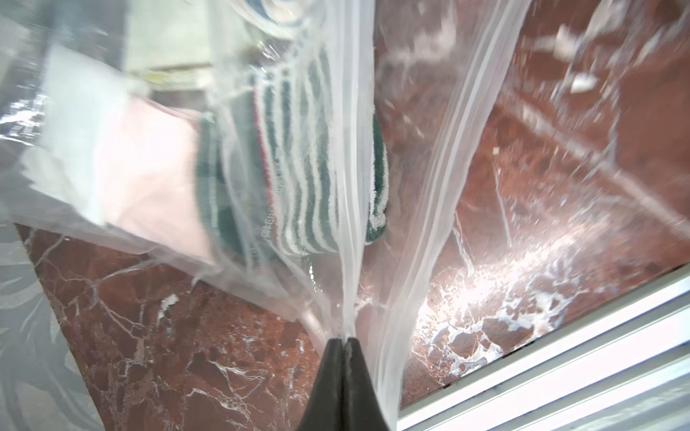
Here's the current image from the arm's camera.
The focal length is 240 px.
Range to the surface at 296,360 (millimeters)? About 272 millimeters from the camera.
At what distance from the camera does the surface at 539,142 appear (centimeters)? Estimated at 20.6 centimeters.
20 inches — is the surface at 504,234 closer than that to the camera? yes
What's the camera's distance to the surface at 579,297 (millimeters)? I'd estimate 202 millimeters.
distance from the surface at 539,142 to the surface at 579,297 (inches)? Around 5.0 inches, point to point.
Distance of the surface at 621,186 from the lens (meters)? It's about 0.192 meters away.
